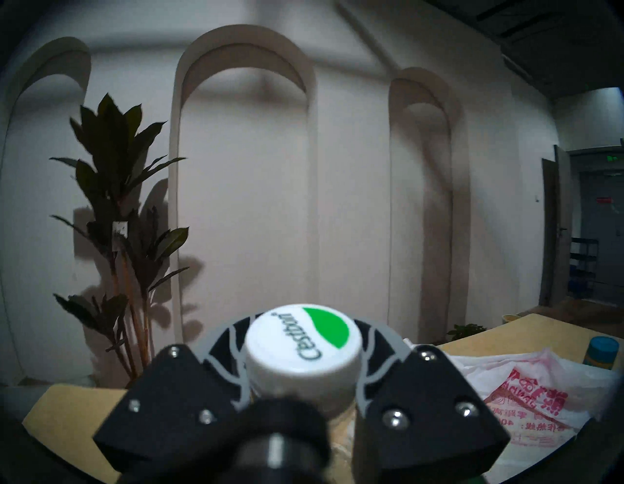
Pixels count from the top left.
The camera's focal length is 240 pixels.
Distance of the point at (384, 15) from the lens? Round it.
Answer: 147 cm
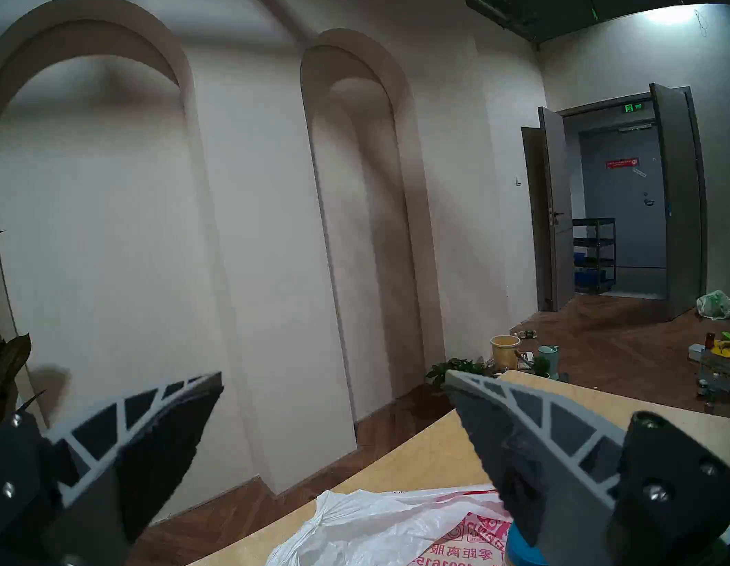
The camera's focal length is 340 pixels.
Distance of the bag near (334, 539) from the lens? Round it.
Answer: 36 cm
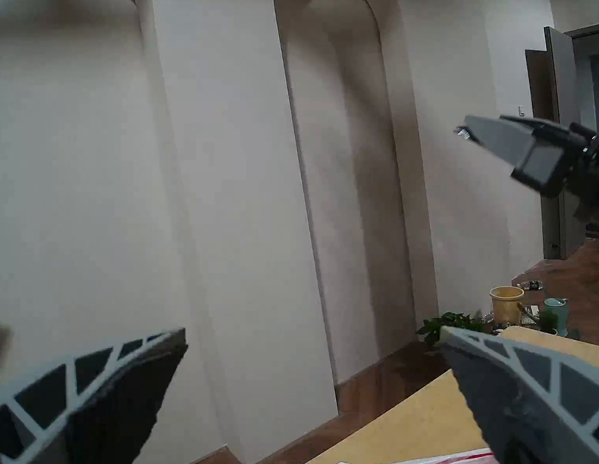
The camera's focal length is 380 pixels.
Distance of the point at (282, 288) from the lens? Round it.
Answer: 157 cm
